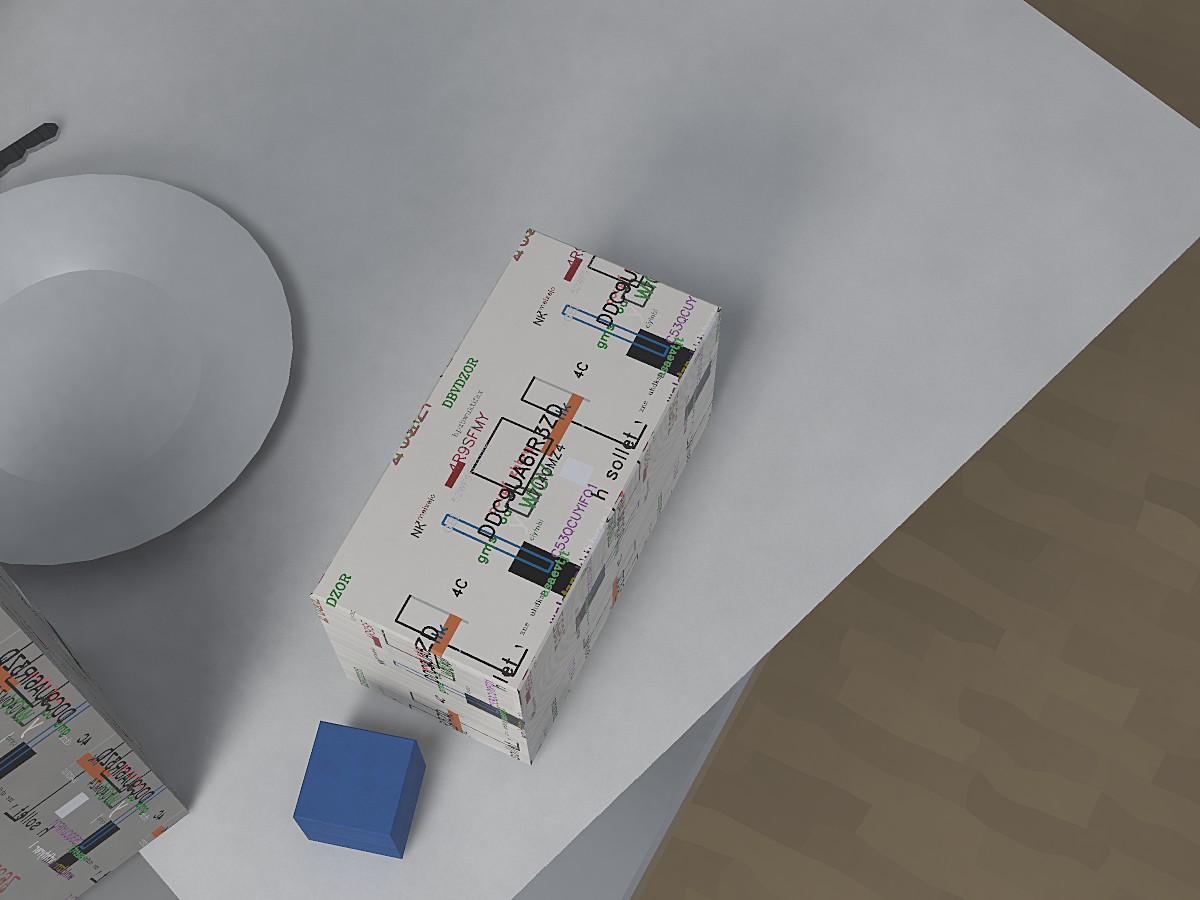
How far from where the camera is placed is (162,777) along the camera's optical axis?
1.666ft

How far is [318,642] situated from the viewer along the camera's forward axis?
539mm

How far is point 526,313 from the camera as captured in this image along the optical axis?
505 mm

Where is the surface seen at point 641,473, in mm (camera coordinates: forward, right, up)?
(494, 12, -7)

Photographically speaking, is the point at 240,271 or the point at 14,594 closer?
the point at 14,594

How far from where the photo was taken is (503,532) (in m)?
0.476

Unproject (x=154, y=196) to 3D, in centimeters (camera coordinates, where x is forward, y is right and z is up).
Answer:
(59.4, -15.2, 8.7)

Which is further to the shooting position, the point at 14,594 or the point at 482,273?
the point at 482,273

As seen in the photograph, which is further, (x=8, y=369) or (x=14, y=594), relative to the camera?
(x=8, y=369)

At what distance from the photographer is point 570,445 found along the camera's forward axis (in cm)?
48.7

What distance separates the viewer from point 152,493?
54.9 cm

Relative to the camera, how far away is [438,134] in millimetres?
621

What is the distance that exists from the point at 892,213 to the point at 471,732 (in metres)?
0.234

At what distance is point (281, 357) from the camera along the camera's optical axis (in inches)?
22.28

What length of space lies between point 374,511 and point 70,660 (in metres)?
0.093

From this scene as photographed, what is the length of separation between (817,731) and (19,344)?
1018mm

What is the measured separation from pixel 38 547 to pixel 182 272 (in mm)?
108
